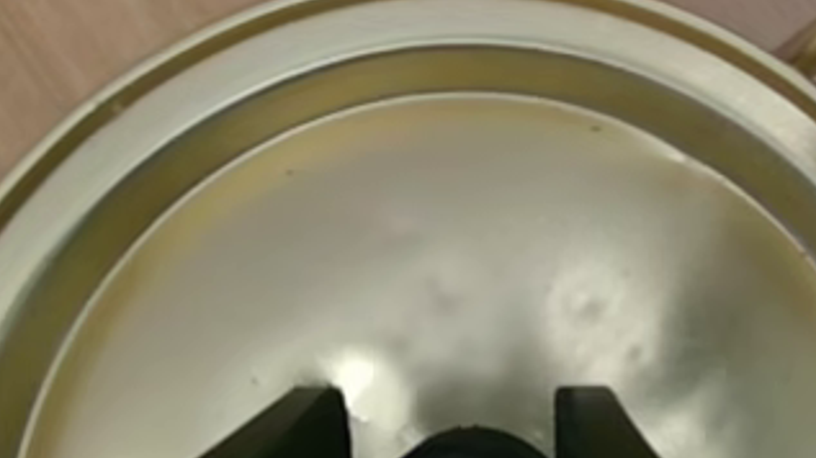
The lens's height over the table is 8.8 in.
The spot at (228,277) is 2.6 in above the table.
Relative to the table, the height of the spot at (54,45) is 0.0 in.
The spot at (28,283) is 2.8 in above the table.
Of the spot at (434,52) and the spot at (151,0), the spot at (151,0) is lower.
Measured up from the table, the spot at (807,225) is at 2.7 in.
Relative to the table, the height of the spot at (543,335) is 2.7 in.
